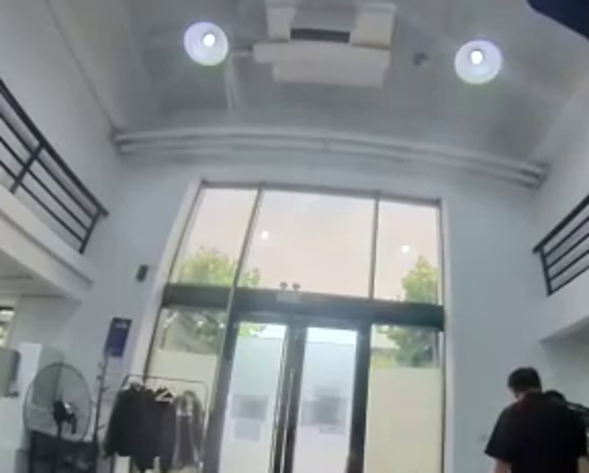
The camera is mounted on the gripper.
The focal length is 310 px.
Which is farther from the spot the photo was taken from, the spot at pixel 223,130 or the spot at pixel 107,369?
Answer: The spot at pixel 223,130
Please tell me the depth of the spot at pixel 266,97 as seen from the camera. No need to be exact.
Answer: 4.7 meters
What's the distance from my viewpoint to the spot at pixel 246,232? No need to be exact.
Answer: 4.1 meters
Report the depth value at the spot at pixel 371,123. No need to be exact.
Answer: 4.4 meters
